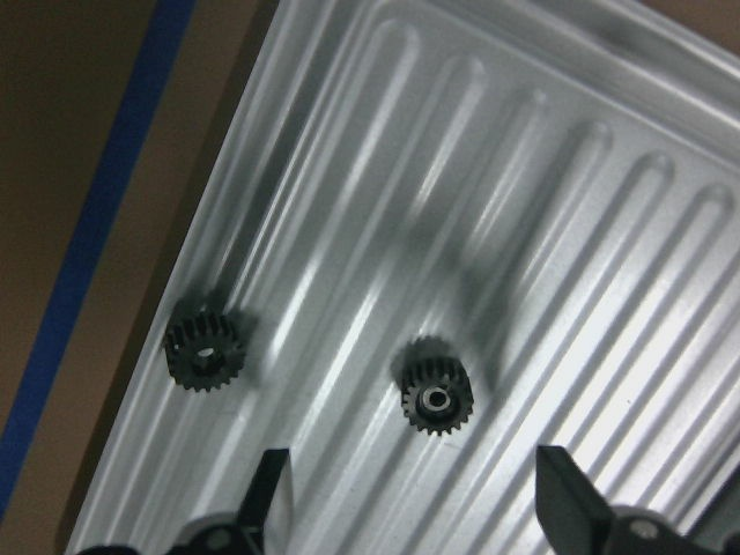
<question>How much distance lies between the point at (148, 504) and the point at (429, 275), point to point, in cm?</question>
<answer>12.5 centimeters</answer>
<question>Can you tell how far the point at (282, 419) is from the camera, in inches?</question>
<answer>6.9 inches</answer>
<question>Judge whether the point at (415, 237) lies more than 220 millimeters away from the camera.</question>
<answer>no</answer>
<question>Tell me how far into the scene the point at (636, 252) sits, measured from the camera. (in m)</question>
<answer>0.159 meters</answer>
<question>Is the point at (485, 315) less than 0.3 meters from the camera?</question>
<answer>yes</answer>
